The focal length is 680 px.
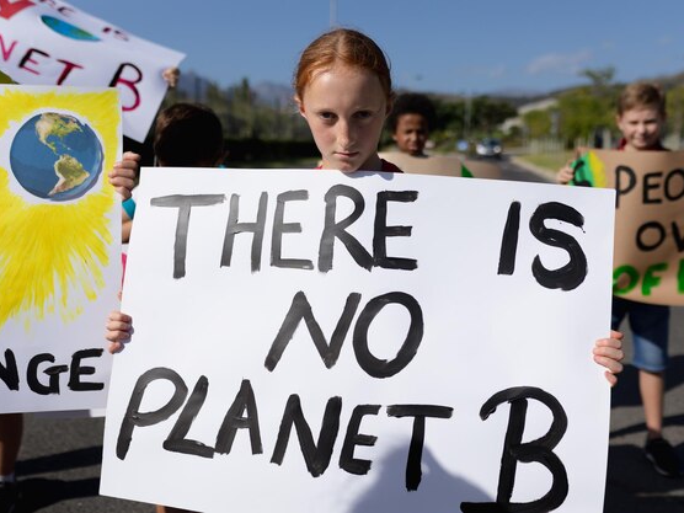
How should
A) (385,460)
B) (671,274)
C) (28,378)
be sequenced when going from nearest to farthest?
(385,460) → (28,378) → (671,274)

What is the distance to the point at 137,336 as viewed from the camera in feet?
4.97

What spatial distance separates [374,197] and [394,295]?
23 cm

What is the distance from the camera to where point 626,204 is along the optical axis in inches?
109

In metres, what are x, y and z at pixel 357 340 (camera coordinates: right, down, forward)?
(0.03, 0.18, 1.48)

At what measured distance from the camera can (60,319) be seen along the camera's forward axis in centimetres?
170

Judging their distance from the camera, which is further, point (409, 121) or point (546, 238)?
point (409, 121)

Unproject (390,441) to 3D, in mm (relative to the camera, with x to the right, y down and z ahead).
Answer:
(103, 391, 1439)

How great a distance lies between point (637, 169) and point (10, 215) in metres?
2.33

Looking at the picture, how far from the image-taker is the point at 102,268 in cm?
171

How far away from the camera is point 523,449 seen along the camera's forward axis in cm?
143

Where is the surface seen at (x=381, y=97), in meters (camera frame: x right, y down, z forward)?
(0.09, -0.36, 1.54)

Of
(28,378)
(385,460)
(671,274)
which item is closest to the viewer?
(385,460)

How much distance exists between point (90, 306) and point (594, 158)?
210 cm

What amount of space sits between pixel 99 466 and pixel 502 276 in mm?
2191

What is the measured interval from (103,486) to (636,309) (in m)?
2.35

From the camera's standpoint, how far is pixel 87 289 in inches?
67.4

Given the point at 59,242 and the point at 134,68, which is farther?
the point at 134,68

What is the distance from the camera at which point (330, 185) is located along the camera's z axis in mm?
1539

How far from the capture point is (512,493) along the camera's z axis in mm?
1420

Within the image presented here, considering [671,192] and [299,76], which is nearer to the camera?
[299,76]

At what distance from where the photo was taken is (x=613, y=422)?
11.2 feet

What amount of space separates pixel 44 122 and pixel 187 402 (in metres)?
0.83
